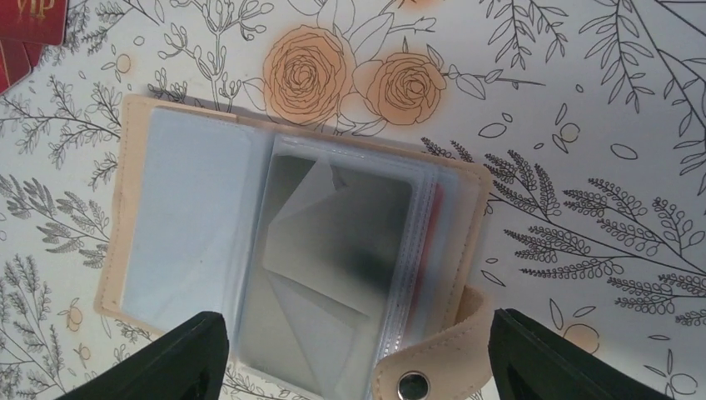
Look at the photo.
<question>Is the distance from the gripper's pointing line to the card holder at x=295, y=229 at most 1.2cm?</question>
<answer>No</answer>
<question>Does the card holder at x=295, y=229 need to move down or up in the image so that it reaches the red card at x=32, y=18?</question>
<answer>up</answer>
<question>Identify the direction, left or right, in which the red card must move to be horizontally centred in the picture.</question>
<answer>right</answer>
